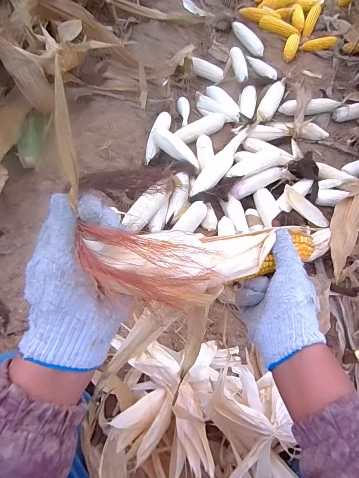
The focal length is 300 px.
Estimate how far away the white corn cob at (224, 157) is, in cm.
94.2
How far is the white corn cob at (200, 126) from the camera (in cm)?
103.6
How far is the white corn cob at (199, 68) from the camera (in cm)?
117.2
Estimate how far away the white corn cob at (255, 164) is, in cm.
93.6
